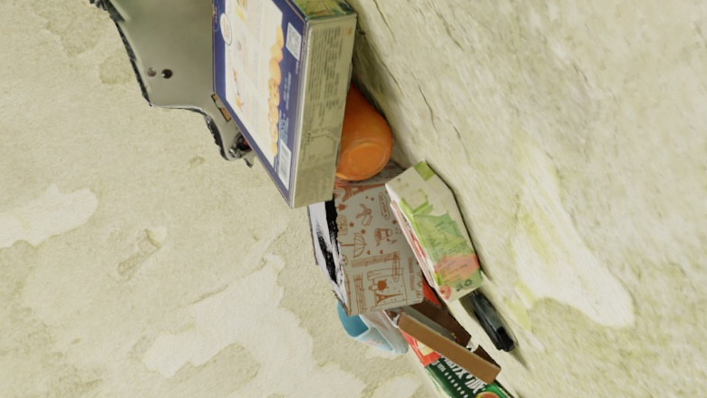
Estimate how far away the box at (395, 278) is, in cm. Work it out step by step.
Edges: (386, 166), (492, 382)
Actual size: about 24.9 cm
Apparent size = sqrt((492 - 386)^2 + (382 - 166)^2) = 241 px
Focal length: about 830 px
Distance = focal length * actual size / apparent size = 830 * 24.9 / 241 = 85.8 cm
